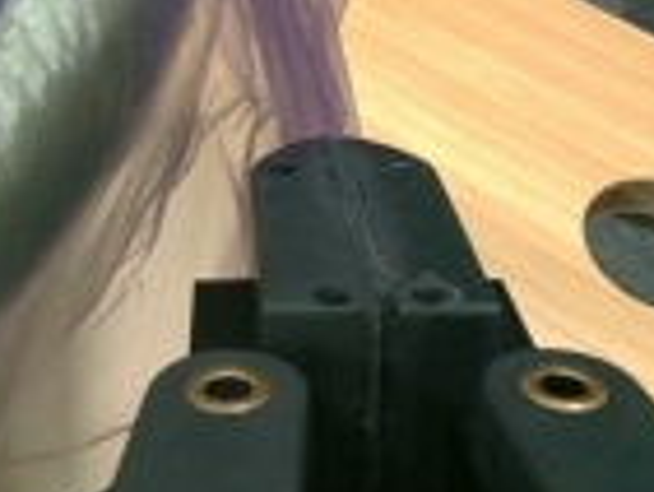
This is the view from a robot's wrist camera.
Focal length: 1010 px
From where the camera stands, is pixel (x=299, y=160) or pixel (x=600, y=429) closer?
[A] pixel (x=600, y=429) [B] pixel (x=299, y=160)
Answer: A
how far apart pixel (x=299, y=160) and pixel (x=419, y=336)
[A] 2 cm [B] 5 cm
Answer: B
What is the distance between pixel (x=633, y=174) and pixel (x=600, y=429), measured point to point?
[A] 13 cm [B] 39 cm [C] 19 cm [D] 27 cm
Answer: D
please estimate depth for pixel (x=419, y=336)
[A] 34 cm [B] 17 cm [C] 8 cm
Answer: C
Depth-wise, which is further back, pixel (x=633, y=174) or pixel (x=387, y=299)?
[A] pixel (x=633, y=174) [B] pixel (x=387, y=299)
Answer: A
